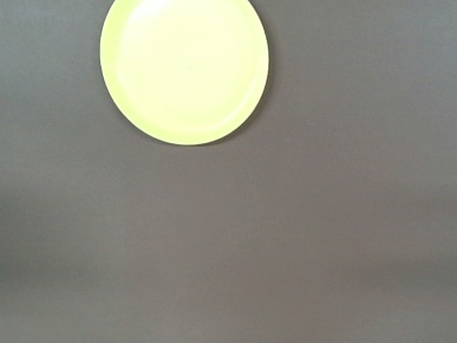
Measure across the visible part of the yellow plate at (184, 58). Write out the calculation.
Physical span ≈ 18.4 cm
Opposite edges: (100, 56), (267, 56)
Apparent span = 267 − 100 = 167 px
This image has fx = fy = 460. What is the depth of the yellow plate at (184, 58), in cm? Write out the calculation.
Distance = focal length × physical span / apparent span = 460 × 18.4 / 167 = 50.7 cm
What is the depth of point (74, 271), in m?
0.595
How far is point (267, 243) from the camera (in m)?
0.580
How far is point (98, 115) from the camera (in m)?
0.535
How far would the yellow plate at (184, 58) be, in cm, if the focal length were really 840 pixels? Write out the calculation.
Distance = focal length × physical span / apparent span = 840 × 18.4 / 167 = 92.6 cm
